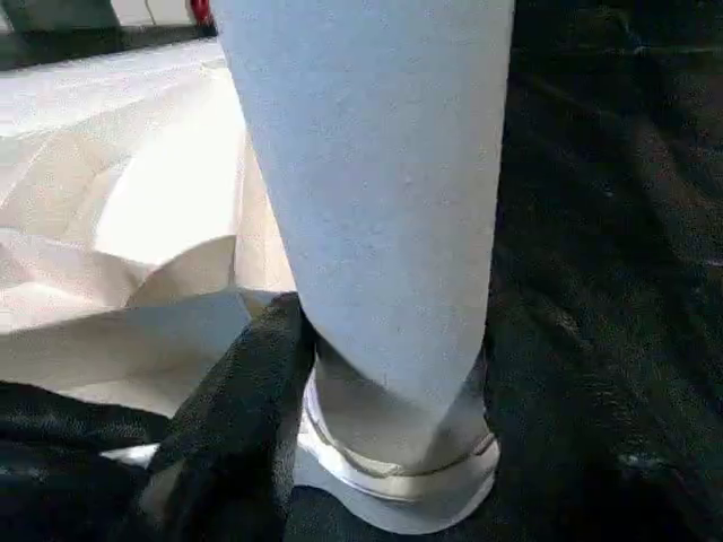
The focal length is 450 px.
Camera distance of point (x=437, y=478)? 10.6 centimeters.
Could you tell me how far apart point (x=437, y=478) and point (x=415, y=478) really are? 0.5 centimeters.
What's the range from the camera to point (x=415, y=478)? 10.6 centimeters.
